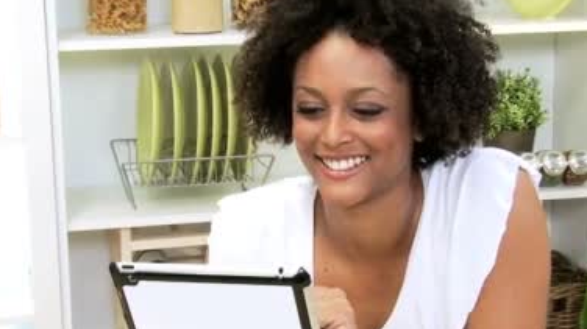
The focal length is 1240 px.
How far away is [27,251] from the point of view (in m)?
2.79

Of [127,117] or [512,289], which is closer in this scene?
[512,289]

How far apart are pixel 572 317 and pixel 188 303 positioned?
1.79 meters

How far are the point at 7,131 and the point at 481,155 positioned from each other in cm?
111

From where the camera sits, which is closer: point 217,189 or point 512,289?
point 512,289

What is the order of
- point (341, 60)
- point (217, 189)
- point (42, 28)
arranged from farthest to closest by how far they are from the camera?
point (217, 189) > point (42, 28) > point (341, 60)

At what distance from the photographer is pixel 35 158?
95.9 inches

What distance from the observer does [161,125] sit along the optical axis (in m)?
2.65

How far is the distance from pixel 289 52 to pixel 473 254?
14.7 inches

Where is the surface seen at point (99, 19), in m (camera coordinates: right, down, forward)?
(-0.40, -0.30, 2.57)

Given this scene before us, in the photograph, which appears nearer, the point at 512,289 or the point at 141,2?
the point at 512,289

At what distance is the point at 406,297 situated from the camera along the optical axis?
5.57 feet

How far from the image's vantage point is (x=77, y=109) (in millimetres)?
2851

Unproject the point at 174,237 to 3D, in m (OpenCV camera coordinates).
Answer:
(-0.26, 0.16, 2.66)

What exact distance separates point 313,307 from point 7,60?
1675mm

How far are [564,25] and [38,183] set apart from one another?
1.18m

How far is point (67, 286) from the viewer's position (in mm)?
2508

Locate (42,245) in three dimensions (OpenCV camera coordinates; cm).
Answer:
(-50, 16, 247)

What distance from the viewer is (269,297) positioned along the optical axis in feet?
3.87

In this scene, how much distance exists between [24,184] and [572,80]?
1308mm

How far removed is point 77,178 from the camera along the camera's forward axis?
2870 millimetres

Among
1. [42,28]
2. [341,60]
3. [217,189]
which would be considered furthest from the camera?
[217,189]

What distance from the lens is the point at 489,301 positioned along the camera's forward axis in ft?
5.48
